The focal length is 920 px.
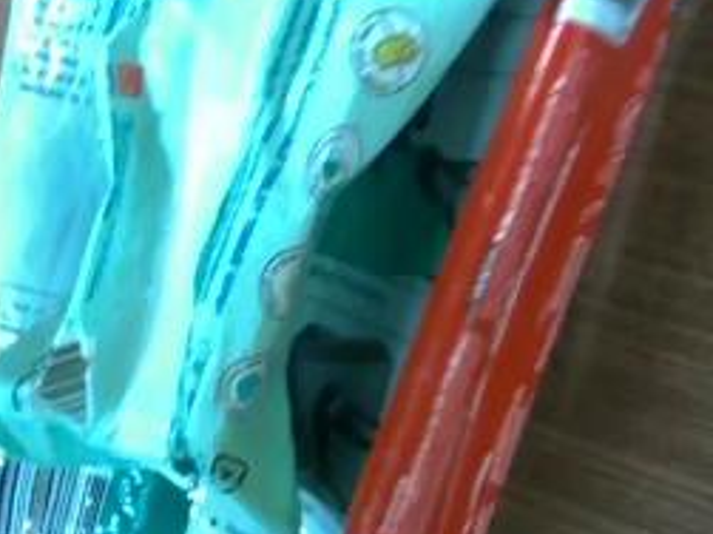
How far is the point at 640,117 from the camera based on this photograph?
16.5 cm

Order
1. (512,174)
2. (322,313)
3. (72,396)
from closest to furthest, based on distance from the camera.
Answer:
(512,174)
(72,396)
(322,313)

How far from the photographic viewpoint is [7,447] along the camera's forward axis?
17.5cm

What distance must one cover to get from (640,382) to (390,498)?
0.053 meters

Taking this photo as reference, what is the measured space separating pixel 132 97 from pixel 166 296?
0.108ft

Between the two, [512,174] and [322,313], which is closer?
[512,174]

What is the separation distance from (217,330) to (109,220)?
28 millimetres

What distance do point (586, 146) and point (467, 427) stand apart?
0.045 metres

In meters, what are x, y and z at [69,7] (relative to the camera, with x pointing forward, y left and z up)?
(0.189, 0.060, 0.054)

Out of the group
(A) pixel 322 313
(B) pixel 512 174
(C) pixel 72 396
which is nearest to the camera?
(B) pixel 512 174

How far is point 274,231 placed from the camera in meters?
0.142

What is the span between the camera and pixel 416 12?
0.142 m

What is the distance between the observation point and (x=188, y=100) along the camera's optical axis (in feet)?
0.481

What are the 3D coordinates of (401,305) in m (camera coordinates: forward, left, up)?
(0.167, -0.008, -0.007)

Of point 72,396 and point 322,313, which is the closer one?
point 72,396

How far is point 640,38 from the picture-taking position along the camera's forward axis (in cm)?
14.0

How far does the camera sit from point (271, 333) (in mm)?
147

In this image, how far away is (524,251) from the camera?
0.458ft

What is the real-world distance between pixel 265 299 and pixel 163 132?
0.033 meters

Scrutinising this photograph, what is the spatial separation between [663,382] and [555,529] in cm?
3.4

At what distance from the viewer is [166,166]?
5.93 inches

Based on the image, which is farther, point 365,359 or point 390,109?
point 365,359

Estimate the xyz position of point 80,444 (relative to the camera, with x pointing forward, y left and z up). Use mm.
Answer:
(170, 53, -34)
